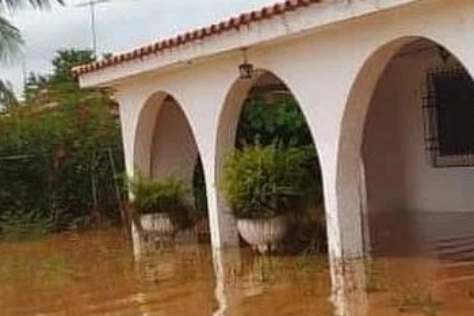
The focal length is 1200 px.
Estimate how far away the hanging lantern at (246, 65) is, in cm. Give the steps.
Edges: (244, 48), (249, 79)
Physical size ~ 36.1 cm
Size in the image = sqrt((249 - 244)**2 + (79 - 48)**2) = 31 px
Distance from the camera = focal length * physical size / size in the image = 1200 * 36.1 / 31 = 1397.4 cm
